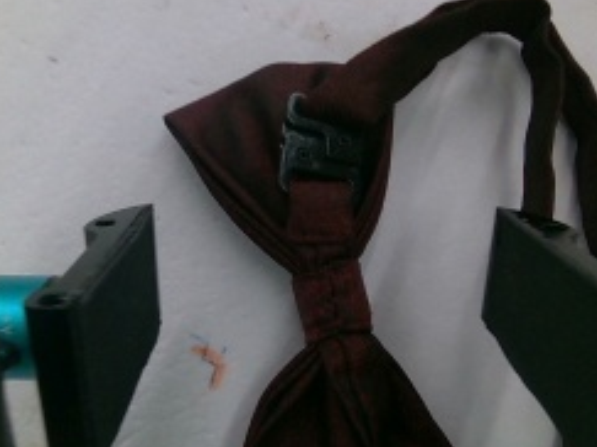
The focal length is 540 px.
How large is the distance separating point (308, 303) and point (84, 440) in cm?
5.6

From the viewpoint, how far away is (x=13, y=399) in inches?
4.24

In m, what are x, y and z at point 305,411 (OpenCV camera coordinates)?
(0.001, 0.040, 0.113)

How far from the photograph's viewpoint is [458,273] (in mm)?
134

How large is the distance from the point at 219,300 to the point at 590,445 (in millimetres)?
83

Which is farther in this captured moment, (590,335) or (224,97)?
(224,97)

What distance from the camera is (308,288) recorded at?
0.379 ft

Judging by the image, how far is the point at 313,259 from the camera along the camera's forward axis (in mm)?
115

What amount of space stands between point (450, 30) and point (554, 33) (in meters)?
0.028

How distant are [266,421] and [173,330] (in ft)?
0.112

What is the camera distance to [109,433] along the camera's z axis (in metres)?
0.075

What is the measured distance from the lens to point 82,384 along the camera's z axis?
0.222 ft

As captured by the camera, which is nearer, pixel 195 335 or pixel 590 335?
pixel 590 335

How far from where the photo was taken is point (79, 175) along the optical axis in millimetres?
137

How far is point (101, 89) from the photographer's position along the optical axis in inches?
5.64

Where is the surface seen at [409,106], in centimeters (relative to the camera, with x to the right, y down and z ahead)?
(2.9, -3.1, 14.4)

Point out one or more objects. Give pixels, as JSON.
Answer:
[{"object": "dark maroon bow tie", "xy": [327, 291]}]
